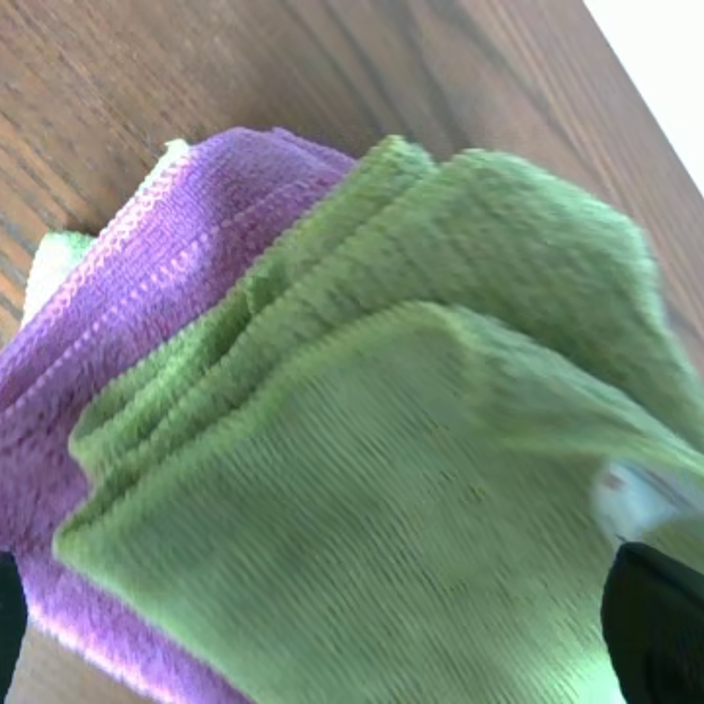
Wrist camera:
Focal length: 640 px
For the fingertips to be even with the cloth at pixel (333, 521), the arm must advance 3 centimetres.
